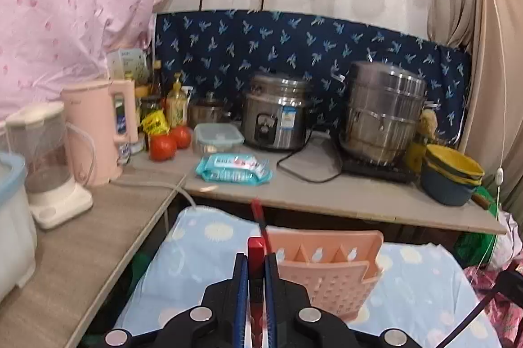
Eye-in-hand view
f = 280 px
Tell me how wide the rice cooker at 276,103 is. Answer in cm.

Around 21.9cm, I'd say.

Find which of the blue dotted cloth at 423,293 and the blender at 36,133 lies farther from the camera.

The blue dotted cloth is further.

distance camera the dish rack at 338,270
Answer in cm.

The depth is 32.4cm.

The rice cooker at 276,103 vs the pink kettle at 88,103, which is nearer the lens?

The pink kettle is closest.

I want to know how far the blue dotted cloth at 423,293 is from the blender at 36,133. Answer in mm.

That's roughly 821mm.

